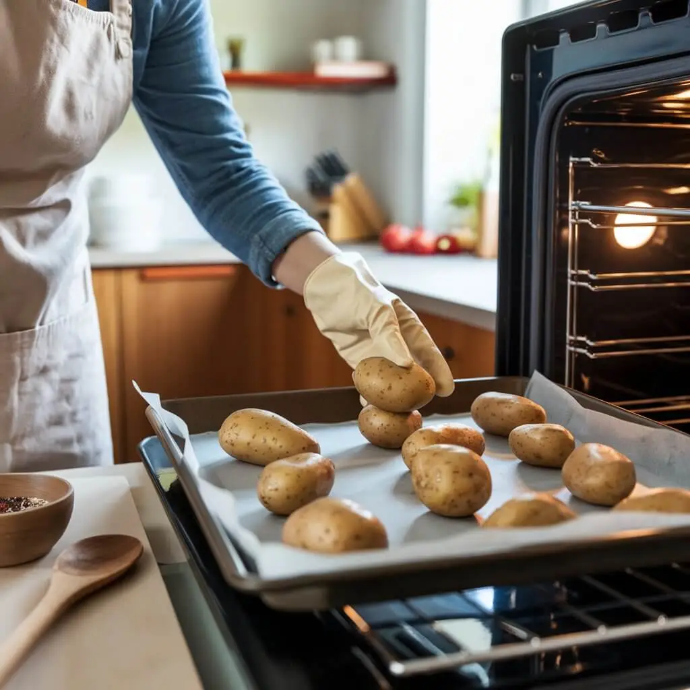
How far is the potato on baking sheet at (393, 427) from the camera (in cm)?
102.9
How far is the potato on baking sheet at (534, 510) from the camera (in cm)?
72.6
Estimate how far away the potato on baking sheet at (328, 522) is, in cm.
68.1
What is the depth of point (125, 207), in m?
3.19
